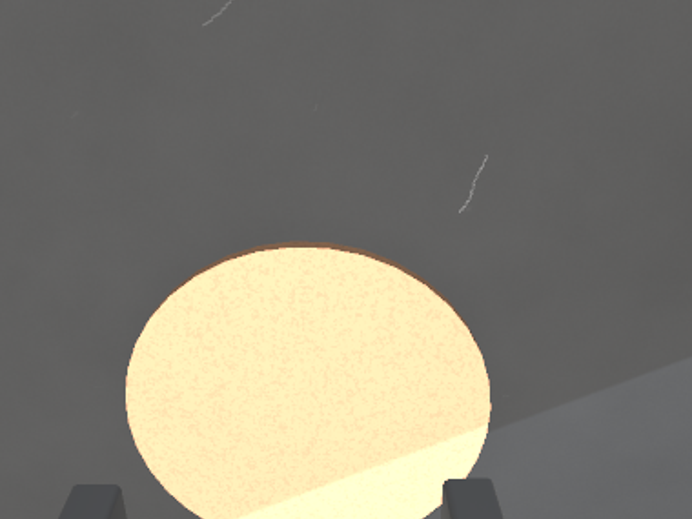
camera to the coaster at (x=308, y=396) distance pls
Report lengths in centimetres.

19.2 cm

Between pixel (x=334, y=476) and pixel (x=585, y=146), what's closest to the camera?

pixel (x=585, y=146)

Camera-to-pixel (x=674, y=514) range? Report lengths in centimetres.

21.4 cm

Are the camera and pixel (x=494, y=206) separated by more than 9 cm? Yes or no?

yes

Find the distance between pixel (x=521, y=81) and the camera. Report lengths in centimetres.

16.4 cm

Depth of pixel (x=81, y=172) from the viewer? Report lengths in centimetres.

17.2 cm

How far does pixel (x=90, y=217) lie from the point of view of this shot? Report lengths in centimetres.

17.6 cm

